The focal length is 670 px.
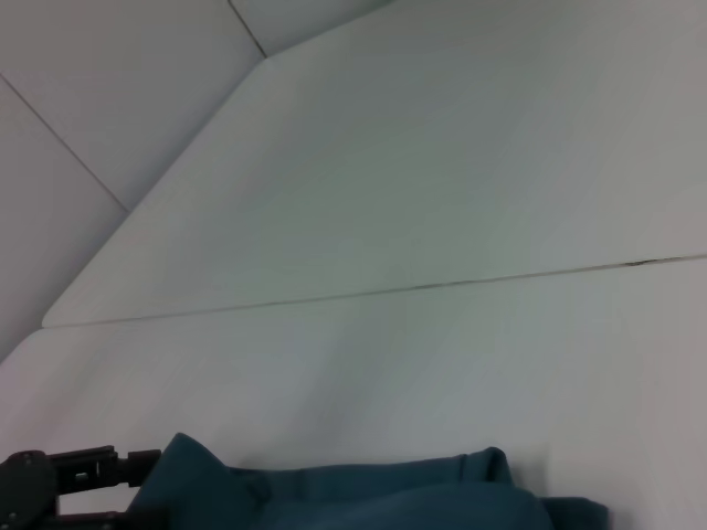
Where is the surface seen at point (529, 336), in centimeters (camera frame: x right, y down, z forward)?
(9.3, 3.7, 36.7)

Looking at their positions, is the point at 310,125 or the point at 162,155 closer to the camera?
the point at 310,125

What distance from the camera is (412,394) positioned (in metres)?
0.382

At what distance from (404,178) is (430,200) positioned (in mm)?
57

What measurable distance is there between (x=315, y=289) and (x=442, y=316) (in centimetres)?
13.6

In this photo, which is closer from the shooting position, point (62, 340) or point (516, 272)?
point (516, 272)

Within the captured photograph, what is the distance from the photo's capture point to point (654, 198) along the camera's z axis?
39.5cm

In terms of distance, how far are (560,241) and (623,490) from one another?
17.2cm

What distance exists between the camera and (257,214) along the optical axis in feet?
2.259

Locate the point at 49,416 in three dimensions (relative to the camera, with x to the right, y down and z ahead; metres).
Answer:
(-0.280, 0.134, 0.609)

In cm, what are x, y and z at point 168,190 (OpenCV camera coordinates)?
(-25.9, -10.5, 91.1)

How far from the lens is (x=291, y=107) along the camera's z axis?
887 mm

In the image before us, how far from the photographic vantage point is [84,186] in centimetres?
90.4

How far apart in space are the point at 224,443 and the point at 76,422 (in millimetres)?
200

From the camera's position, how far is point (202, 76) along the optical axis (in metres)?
1.053

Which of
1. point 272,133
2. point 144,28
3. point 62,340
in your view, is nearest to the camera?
point 62,340

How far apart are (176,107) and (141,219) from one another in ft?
0.734

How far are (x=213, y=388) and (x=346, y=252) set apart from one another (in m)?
0.147

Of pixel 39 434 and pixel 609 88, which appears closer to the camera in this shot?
pixel 609 88

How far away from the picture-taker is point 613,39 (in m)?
0.559

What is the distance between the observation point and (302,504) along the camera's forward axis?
345 millimetres

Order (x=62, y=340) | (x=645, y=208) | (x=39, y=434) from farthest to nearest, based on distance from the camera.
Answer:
(x=62, y=340), (x=39, y=434), (x=645, y=208)

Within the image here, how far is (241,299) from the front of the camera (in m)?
0.575
